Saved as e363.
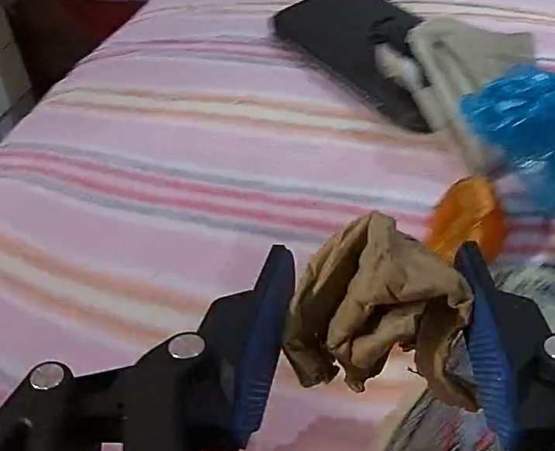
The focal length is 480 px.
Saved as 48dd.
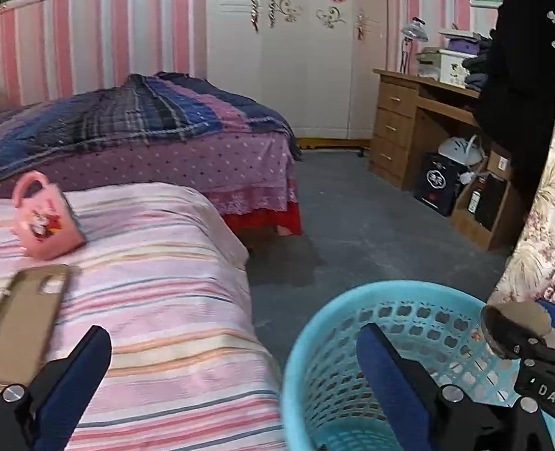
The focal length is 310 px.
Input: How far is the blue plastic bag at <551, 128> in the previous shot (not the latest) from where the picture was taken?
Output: About 6.2 inches from the camera.
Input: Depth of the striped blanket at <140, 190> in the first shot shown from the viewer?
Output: Looks like 9.3 inches.
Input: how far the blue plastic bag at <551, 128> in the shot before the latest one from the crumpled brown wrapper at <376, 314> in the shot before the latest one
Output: That's roughly 4.4 inches.
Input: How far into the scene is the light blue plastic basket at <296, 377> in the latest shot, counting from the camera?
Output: Somewhere near 7.3 inches.
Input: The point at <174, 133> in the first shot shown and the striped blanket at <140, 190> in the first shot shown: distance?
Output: approx 1.8 inches
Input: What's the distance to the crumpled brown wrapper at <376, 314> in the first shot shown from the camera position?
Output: Around 4.0 inches.
